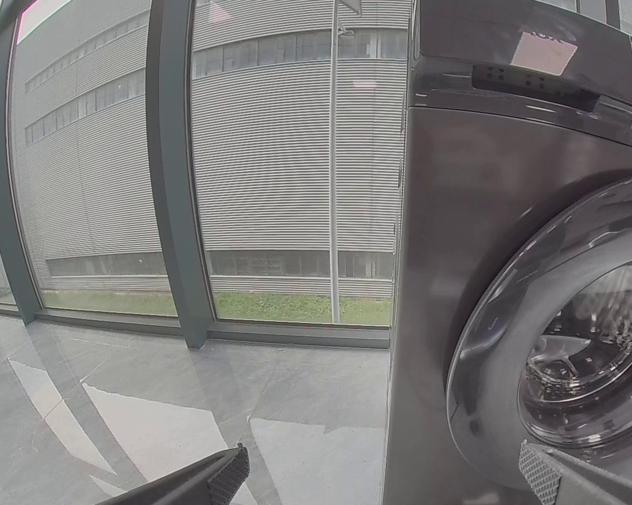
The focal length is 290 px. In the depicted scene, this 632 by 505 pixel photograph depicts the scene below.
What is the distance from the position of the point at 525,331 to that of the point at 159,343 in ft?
4.56

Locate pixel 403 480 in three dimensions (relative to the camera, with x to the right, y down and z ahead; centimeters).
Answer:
(12.6, 36.3, 35.8)

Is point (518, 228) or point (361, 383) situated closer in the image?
point (518, 228)

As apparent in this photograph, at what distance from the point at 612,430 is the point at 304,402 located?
2.606 feet

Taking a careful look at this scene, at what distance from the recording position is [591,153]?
0.19 m

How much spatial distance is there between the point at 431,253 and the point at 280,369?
34.80 inches

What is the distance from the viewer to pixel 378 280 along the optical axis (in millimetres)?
1062

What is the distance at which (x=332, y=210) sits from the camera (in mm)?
1035

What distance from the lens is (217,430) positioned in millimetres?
736

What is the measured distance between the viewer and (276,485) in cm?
55.3

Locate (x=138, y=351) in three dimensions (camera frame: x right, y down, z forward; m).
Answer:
(-0.796, 0.398, 1.161)

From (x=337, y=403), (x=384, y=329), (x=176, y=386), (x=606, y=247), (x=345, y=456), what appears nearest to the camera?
(x=606, y=247)

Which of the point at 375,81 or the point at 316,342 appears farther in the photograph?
the point at 316,342

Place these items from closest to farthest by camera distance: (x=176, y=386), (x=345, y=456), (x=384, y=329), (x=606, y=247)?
(x=606, y=247)
(x=345, y=456)
(x=176, y=386)
(x=384, y=329)

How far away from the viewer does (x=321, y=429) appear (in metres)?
0.71

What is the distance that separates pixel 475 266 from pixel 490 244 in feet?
0.08

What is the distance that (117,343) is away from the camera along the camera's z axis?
1.24 metres

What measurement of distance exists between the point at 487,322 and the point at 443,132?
174 millimetres

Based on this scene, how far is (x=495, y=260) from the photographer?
24.3 cm

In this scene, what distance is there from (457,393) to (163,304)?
53.82 inches

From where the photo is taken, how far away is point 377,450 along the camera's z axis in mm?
619

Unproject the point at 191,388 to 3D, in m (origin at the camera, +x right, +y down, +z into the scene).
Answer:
(-0.447, 0.448, 0.920)

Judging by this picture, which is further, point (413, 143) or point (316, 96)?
point (316, 96)
